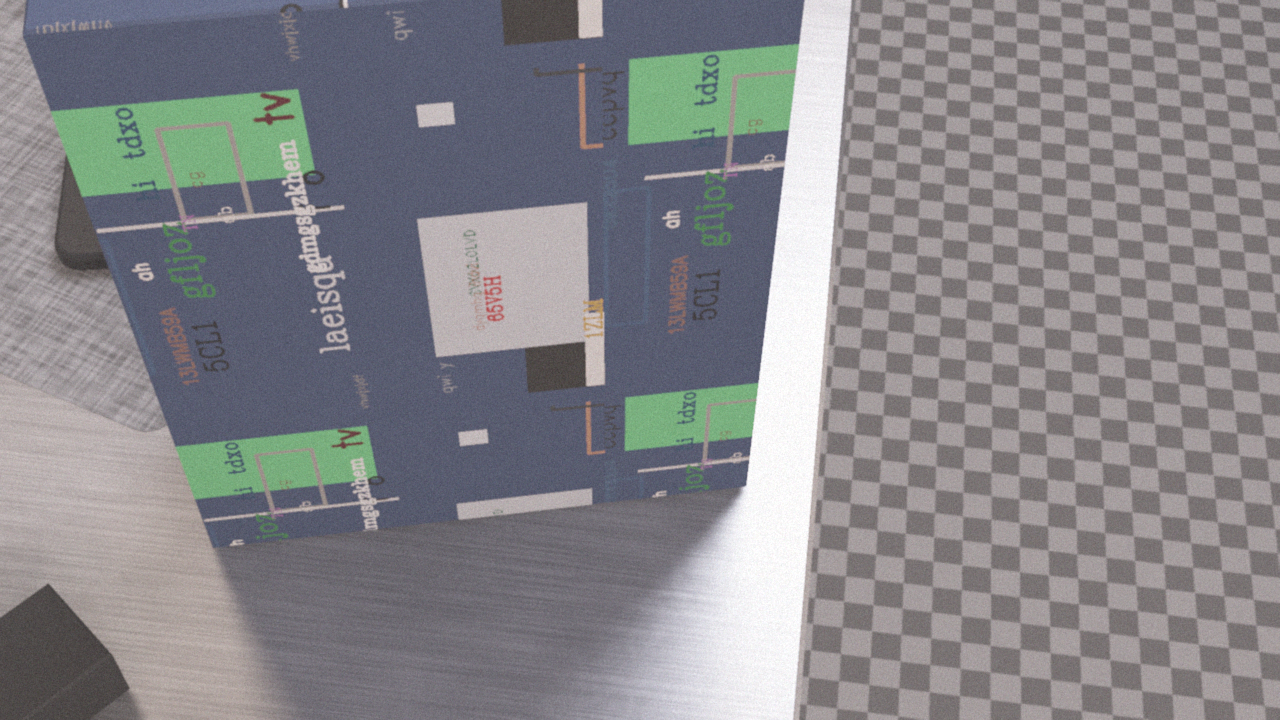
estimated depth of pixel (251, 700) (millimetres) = 493
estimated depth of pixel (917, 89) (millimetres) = 1560
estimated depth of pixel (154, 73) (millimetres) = 367
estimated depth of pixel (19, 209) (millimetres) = 606
